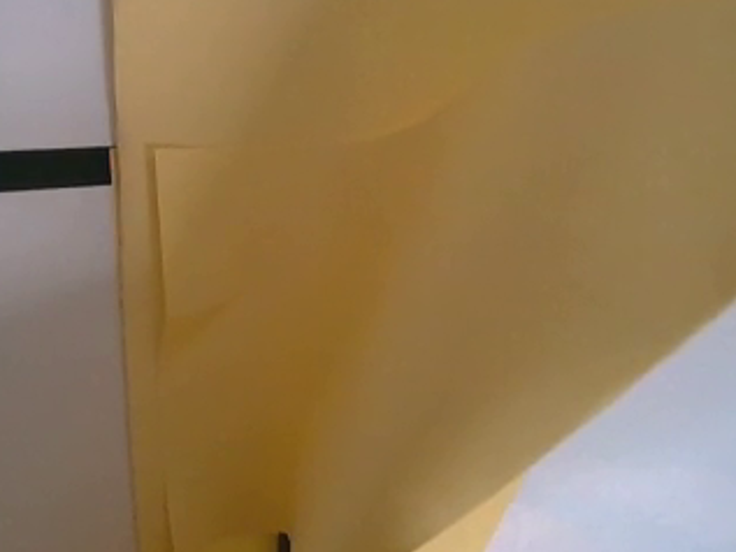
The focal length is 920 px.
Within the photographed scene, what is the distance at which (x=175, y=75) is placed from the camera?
3.82 inches

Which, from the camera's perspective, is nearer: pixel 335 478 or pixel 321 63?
pixel 335 478

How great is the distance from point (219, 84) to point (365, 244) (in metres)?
0.025

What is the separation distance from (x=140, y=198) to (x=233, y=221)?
0.036 feet

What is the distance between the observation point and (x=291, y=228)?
0.104m

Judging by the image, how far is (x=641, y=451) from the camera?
0.467 feet

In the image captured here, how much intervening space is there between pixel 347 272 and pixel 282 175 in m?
0.014

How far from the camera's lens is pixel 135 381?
0.094 meters

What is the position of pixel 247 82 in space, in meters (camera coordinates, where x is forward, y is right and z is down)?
(0.102, -0.014, -0.022)

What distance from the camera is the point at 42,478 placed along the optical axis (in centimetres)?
8.8

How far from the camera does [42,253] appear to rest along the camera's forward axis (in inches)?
3.47

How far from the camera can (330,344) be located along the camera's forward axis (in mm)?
107

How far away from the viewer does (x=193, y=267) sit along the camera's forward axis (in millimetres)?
98

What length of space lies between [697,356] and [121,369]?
0.097 m

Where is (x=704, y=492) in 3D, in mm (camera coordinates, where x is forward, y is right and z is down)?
(151, 53, 34)

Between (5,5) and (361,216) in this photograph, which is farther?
(361,216)

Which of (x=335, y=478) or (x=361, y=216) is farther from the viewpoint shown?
(x=361, y=216)

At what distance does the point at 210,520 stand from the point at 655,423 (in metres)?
0.076

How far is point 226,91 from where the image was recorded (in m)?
0.101

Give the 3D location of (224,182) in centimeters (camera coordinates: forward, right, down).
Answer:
(10.0, -1.6, -1.0)
